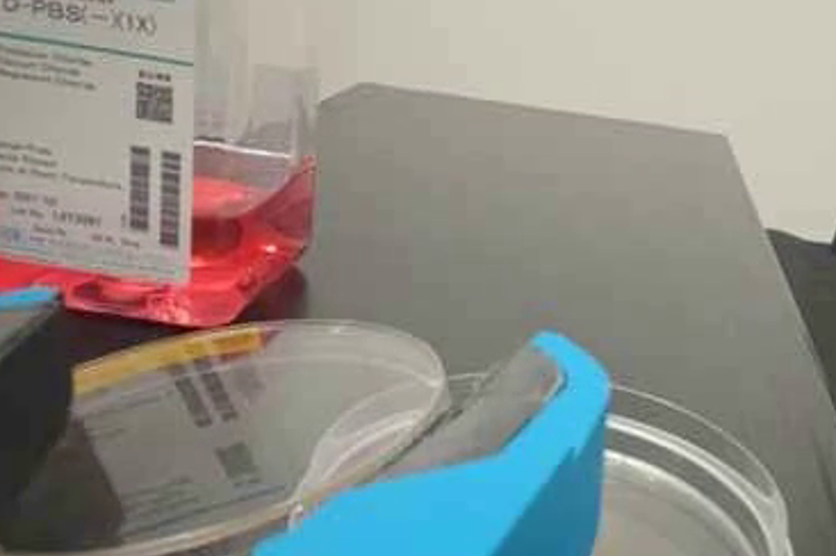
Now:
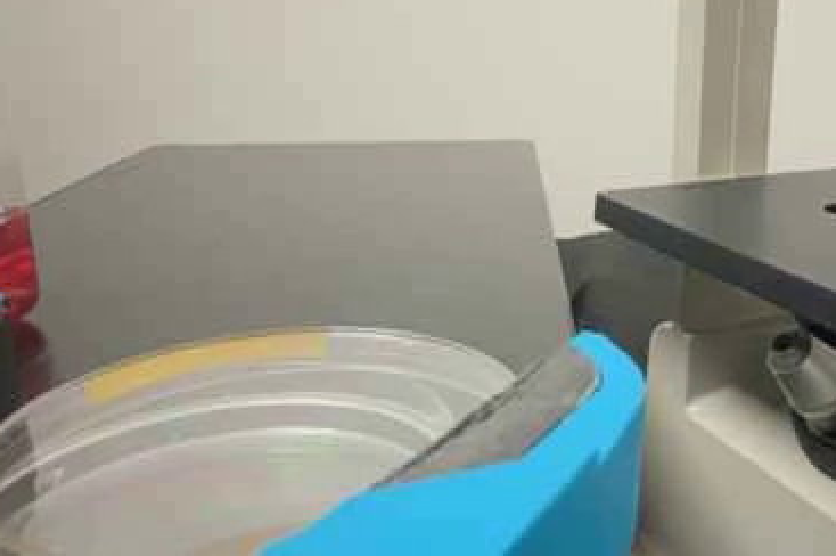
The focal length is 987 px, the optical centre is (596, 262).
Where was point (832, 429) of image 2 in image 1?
out of view
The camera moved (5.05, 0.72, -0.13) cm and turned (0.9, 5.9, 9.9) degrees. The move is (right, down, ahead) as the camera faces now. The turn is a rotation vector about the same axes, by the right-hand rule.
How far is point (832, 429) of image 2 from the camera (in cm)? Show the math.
Match in image 1: out of view, so can't triangulate
Depth ≈ 33.3 cm
